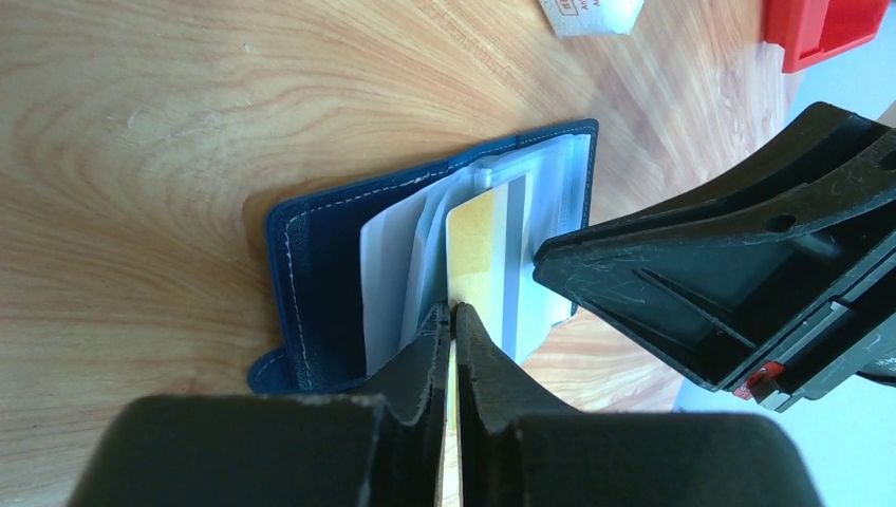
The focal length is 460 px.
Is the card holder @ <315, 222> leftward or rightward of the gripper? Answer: left
